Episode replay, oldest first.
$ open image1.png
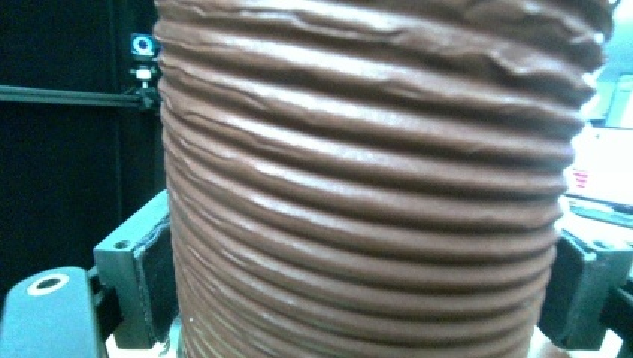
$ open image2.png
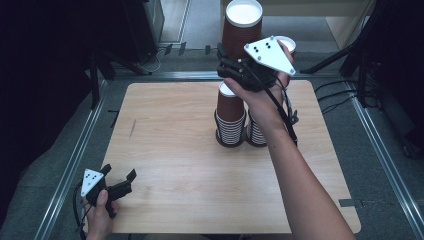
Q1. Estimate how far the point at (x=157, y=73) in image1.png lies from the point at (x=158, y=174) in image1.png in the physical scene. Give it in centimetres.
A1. It comes to 41.1 centimeters.

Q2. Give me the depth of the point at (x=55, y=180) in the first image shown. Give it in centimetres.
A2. 105.5 centimeters or so.

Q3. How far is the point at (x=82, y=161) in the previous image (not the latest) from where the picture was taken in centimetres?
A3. Estimated at 111.7 centimeters.

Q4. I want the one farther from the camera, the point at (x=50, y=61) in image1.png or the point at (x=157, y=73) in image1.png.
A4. The point at (x=157, y=73) in image1.png.

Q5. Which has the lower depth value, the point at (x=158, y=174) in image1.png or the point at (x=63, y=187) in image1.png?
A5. The point at (x=63, y=187) in image1.png is closest.

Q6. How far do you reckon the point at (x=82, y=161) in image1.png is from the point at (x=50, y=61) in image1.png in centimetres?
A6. I'd say 32.7 centimeters.

